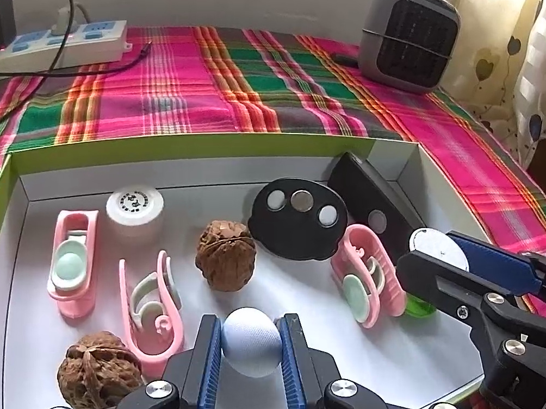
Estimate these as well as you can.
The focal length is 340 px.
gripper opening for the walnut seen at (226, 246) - 0.023 metres
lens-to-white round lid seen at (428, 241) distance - 0.140 metres
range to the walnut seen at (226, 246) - 0.125 metres
